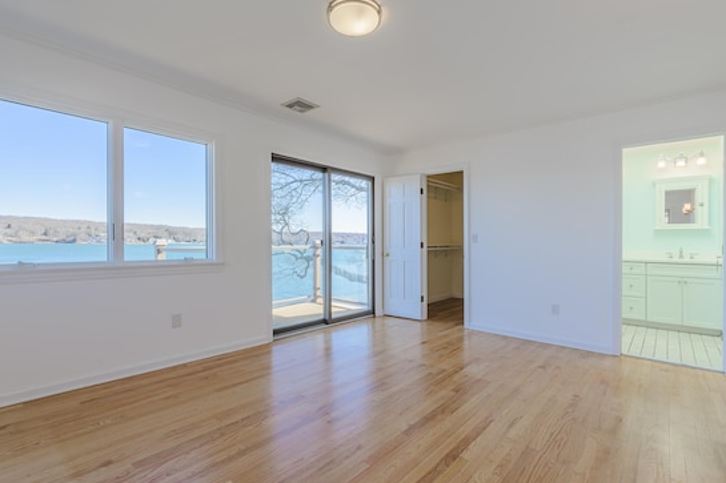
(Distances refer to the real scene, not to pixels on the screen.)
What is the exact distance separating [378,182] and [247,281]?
2608mm

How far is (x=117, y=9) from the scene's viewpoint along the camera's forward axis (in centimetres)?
222

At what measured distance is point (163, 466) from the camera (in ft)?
5.84

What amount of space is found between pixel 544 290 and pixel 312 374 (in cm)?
278

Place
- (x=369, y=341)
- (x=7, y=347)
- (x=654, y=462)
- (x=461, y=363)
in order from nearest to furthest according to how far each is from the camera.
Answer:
(x=654, y=462)
(x=7, y=347)
(x=461, y=363)
(x=369, y=341)

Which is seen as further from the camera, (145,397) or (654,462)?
(145,397)

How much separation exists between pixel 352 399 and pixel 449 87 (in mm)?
2675

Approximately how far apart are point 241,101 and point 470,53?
2.16m

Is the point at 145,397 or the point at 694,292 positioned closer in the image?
the point at 145,397

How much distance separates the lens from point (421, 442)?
204cm

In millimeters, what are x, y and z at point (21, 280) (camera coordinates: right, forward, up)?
(-2342, 2489, -266)

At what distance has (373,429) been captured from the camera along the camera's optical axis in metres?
2.17

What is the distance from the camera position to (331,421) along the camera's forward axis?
2.26 meters

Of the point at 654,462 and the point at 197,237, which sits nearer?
the point at 654,462

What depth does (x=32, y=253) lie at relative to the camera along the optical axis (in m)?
2.58

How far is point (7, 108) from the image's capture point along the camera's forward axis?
8.19 feet

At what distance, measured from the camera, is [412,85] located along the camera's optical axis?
3.26 meters

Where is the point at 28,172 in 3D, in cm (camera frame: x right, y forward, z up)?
(-236, 258, 49)

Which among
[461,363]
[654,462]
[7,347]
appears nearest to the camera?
[654,462]

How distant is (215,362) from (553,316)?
356 centimetres

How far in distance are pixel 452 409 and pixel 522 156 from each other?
3139 millimetres

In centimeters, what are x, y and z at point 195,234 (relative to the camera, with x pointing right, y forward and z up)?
(-162, 355, 6)

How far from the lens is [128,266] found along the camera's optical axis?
118 inches
